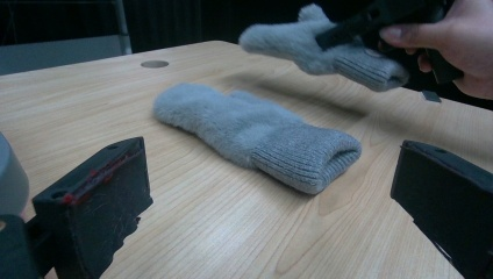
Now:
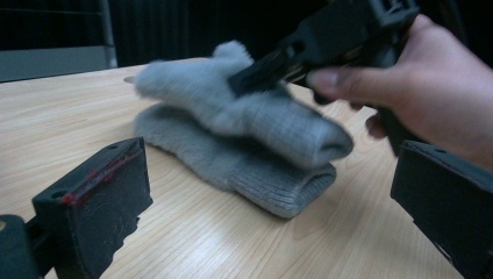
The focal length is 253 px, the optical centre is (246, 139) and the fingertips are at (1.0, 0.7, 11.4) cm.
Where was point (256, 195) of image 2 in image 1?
[279, 171]
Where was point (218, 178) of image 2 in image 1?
[239, 156]
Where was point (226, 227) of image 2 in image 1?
[248, 205]
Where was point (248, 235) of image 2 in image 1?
[271, 211]
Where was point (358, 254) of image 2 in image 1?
[386, 228]
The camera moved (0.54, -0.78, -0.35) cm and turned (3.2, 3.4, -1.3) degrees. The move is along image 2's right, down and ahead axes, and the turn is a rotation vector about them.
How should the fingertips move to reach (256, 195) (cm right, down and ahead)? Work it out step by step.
Match in image 1: (279, 171)
Lens distortion: small
Without the rotation = (279, 171) rotated by (-3.2, -3.4, 1.3) degrees = (263, 186)
Shift in y = 186 - 195 = -9 px, too small to triangulate
Depth ≈ 19.9 cm
Right of the camera = (x - centre x) * depth / focal length = (256 - 246) * 19.9 / 253 = 0.8 cm
Down from the camera = (y - centre y) * depth / focal length = (195 - 139) * 19.9 / 253 = 4.4 cm
Offset = (right, down, depth) - fingertips = (0.8, 4.4, 19.9) - (1.0, 0.7, 11.4) = (-0.2, 3.7, 8.5) cm
Between the fingers? no
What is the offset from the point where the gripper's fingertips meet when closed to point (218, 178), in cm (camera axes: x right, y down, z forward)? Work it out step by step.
Match in image 1: (239, 156)
Lens distortion: small
Without the rotation = (239, 156) rotated by (-3.2, -3.4, 1.3) degrees = (223, 170)
Shift in y = 170 - 178 = -8 px, too small to triangulate
Depth ≈ 22.2 cm
Right of the camera = (x - centre x) * depth / focal length = (218 - 246) * 22.2 / 253 = -2.5 cm
Down from the camera = (y - centre y) * depth / focal length = (178 - 139) * 22.2 / 253 = 3.4 cm
Offset = (right, down, depth) - fingertips = (-2.5, 3.4, 22.2) - (1.0, 0.7, 11.4) = (-3.5, 2.7, 10.8) cm
Between the fingers? no
